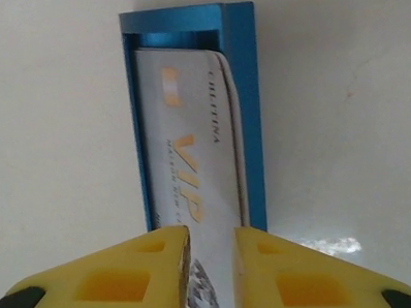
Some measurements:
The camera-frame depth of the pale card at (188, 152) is 0.11 meters.
